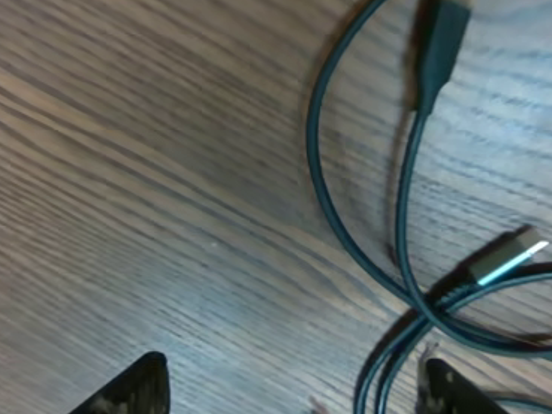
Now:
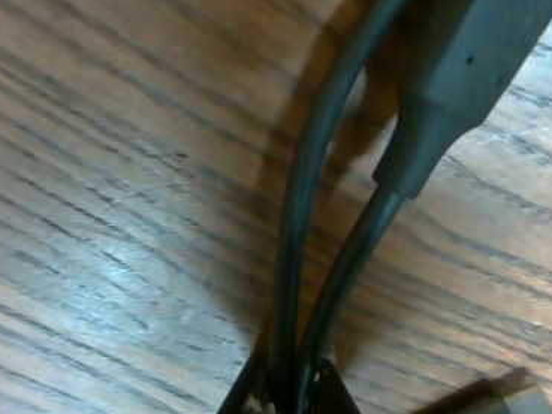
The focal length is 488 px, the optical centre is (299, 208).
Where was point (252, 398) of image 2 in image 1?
on the gripper
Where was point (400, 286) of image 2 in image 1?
[428, 187]
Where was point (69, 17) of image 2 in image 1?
[282, 71]
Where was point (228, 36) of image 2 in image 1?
[346, 74]
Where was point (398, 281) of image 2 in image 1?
[427, 184]
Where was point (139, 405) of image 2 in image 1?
[297, 266]
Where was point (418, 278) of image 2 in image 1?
[437, 182]
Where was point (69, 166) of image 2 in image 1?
[275, 135]
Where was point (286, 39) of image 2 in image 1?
[370, 73]
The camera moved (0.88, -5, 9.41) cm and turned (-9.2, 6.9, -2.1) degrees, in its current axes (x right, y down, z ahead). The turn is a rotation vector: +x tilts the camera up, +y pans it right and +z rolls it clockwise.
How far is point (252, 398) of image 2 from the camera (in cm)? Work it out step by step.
In image 1: it moves with the camera, so can't triangulate
Estimated depth ≈ 7.3 cm
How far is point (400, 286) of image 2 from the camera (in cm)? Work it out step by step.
In image 1: (428, 187)
Lens distortion: small
With the camera's turn undone = (428, 187) rotated by (9.2, -6.9, 2.1) degrees = (371, 112)
Parallax in y = 112 − 286 = -174 px
Pixels from centre = 112 − 208 = -96 px
Depth = (focal length × move down − pixels from centre × move ahead) ÷ parallax = (488 × (-5) − (-96) × 9.41) ÷ (-174) = (-2440 − (-903.36)) ÷ (-174) = -1536.64 ÷ (-174) = 8.8 cm
